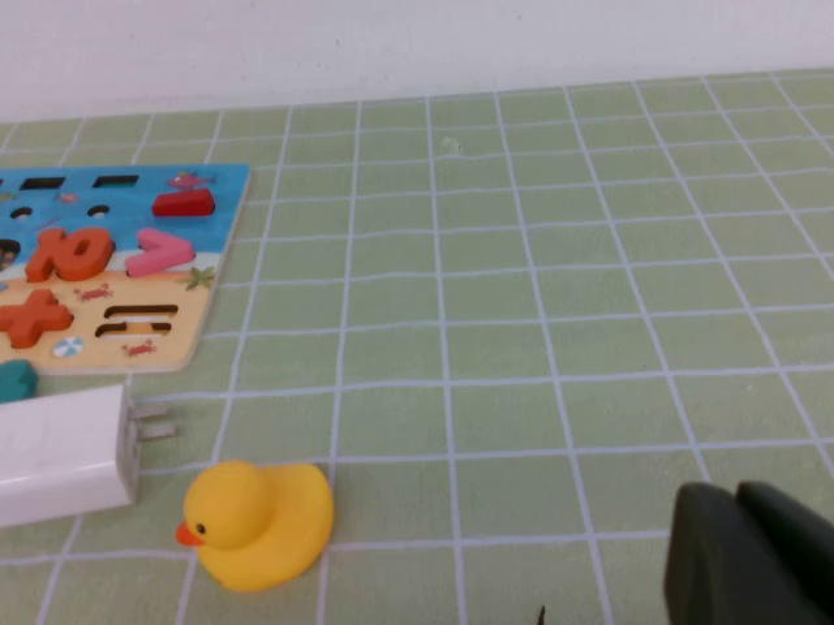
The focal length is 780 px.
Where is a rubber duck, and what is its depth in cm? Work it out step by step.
Pixel: (258, 525)
Edges: (183, 522), (330, 531)
Apparent size = sqrt((330 - 183)**2 + (531 - 522)**2) = 147 px
True size ~ 4.6 cm
Distance from the camera = focal length * true size / apparent size = 780 * 4.6 / 147 = 24.4 cm
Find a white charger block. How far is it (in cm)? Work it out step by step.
Pixel: (64, 453)
Edges: (55, 394), (75, 514)
Apparent size = sqrt((75 - 55)**2 + (514 - 394)**2) = 122 px
True size ~ 4.4 cm
Distance from the camera = focal length * true size / apparent size = 780 * 4.4 / 122 = 28.1 cm
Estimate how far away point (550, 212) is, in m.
0.391
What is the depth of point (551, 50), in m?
0.466
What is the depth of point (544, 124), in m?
0.452
